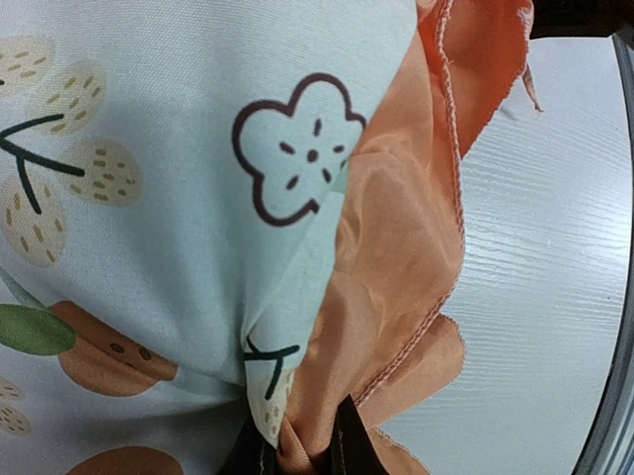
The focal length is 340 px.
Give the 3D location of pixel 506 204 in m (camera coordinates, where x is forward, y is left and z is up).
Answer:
(0.195, -0.131, 0.018)

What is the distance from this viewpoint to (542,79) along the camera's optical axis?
0.20 metres

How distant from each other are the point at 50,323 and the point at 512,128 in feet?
0.86

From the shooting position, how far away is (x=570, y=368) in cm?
19.2

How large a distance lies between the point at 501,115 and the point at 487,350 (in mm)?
160

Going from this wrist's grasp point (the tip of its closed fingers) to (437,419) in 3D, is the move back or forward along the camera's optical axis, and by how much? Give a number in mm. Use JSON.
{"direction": "forward", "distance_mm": 94}

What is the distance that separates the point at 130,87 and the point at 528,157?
0.787ft

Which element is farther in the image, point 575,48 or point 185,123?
point 575,48

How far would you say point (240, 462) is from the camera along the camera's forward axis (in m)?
0.05

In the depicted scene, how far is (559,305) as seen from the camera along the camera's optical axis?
19.3 centimetres

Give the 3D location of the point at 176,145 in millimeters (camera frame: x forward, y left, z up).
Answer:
(48, 20, 13)

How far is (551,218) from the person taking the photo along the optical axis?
19.6 centimetres

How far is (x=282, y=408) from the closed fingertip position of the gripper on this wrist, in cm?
3.8

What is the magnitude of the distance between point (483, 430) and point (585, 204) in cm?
18.6

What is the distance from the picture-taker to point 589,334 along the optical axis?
19.3 cm

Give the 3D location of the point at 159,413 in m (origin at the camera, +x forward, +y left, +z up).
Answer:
(0.073, 0.038, -0.047)

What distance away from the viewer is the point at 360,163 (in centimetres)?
7.5

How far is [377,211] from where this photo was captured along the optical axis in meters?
0.08

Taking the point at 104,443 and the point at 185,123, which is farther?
the point at 104,443

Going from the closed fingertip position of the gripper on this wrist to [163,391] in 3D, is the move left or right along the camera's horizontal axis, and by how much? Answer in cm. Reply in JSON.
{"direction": "left", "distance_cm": 3.5}

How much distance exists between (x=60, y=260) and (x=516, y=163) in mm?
244

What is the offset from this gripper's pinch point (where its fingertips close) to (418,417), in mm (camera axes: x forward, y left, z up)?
(94, -72, -66)

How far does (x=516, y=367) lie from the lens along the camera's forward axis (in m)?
0.19

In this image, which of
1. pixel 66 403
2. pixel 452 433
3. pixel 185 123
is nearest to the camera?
pixel 185 123

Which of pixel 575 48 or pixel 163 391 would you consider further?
pixel 575 48

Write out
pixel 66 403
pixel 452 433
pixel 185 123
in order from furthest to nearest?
pixel 452 433, pixel 66 403, pixel 185 123

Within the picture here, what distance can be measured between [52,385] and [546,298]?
0.27 metres
